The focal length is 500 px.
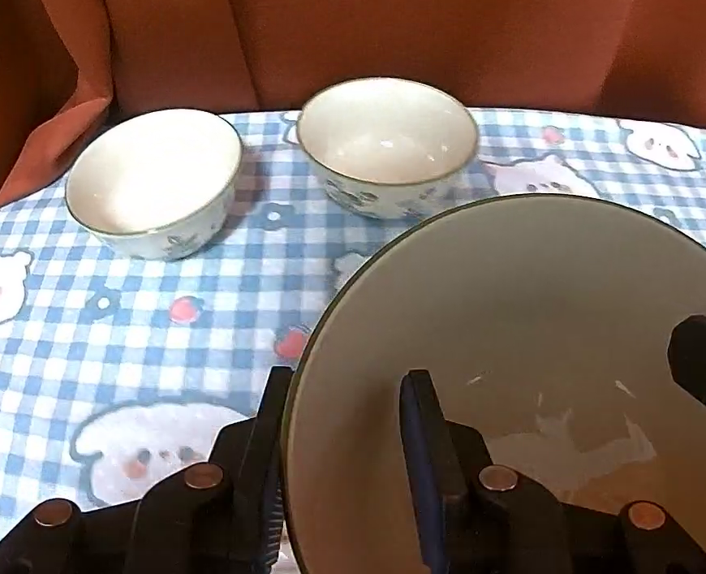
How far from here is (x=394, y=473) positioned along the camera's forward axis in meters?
0.119

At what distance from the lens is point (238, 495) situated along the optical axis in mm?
76

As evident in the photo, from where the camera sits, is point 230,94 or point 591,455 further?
point 230,94

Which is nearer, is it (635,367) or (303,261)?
(635,367)

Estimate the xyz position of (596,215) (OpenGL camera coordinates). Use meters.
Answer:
(0.061, 0.017, -0.113)

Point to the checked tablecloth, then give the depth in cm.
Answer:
(145, 335), 31.2 cm

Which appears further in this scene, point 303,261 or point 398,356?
point 303,261

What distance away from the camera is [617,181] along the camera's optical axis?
0.407m

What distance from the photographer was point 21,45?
0.379 m

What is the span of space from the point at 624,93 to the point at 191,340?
0.471 meters

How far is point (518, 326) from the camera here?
0.414 feet

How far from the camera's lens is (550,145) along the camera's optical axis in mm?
433

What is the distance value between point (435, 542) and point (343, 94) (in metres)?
0.343

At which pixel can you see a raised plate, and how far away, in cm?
(519,319), 12.5 cm

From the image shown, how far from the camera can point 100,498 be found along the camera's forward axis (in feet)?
0.809

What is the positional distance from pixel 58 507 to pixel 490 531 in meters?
0.070

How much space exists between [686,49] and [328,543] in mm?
533

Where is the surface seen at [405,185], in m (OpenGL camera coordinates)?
(0.032, 0.061, -0.296)

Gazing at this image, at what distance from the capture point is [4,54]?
36.6 cm
